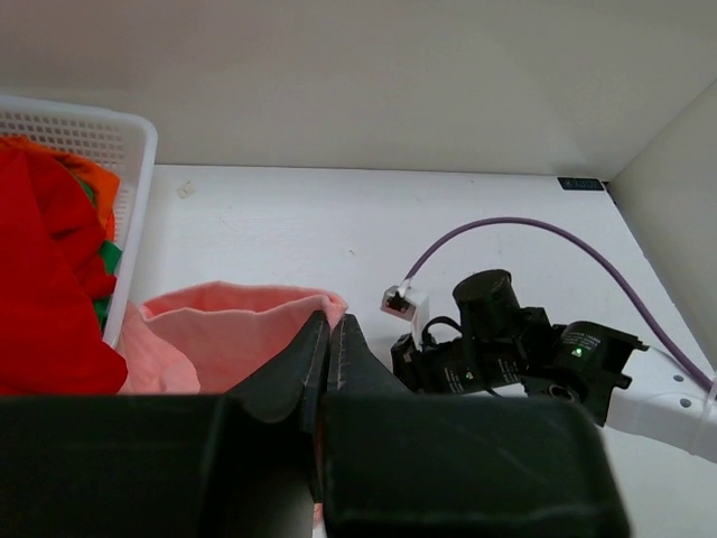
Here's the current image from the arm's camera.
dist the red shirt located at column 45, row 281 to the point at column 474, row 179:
68.9cm
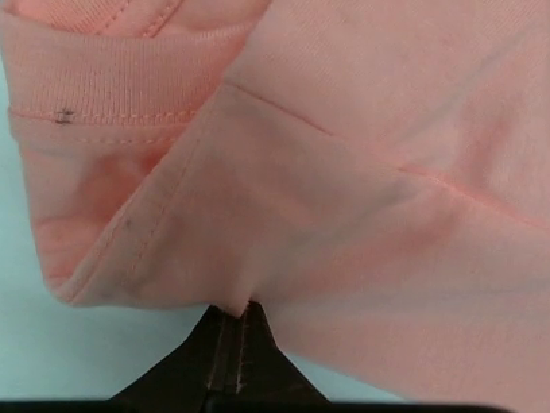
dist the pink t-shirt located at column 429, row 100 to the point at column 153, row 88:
6.8cm
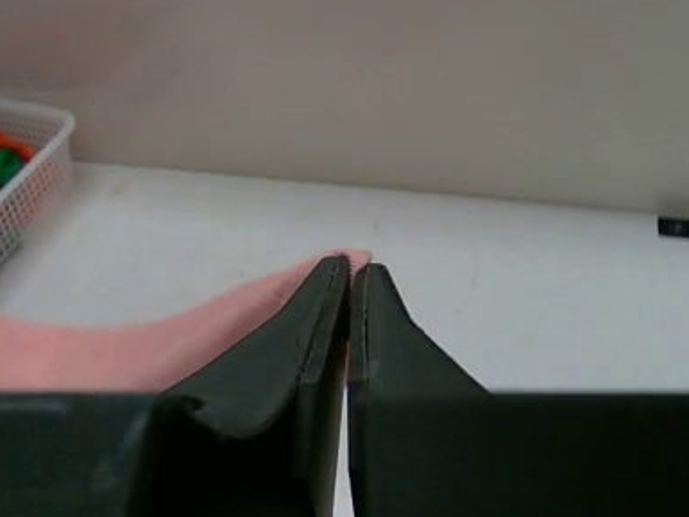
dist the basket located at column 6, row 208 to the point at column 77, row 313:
16.1cm
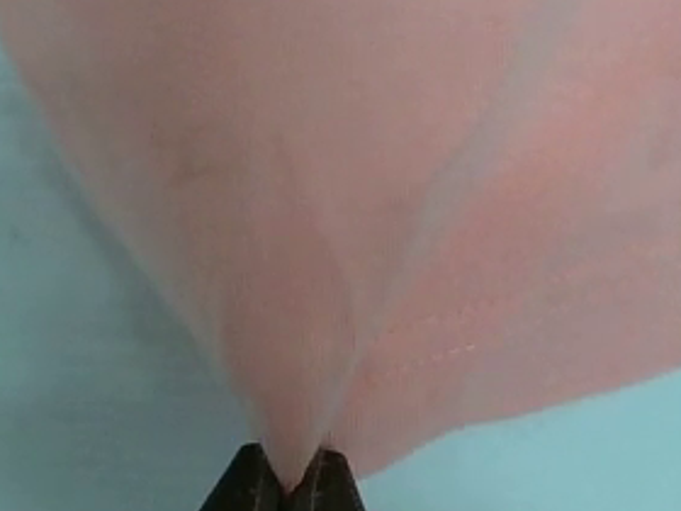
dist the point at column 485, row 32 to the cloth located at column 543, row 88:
1.3cm
